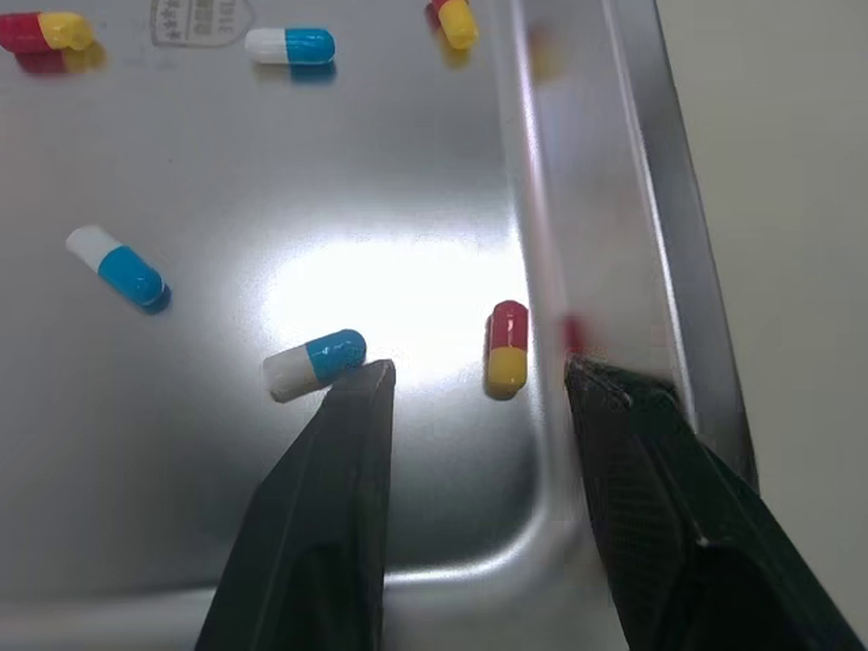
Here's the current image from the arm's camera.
Could you estimate how far the red-and-yellow capsule @ x=507, y=326 is from the camera? Roughly is fine.
About 11 cm
What's the camera depth reading for the blue-white capsule @ x=303, y=369? Roughly is fine.
About 11 cm
What's the biggest dimension of the red-and-yellow capsule @ x=507, y=326? Roughly is fine.
About 2 cm
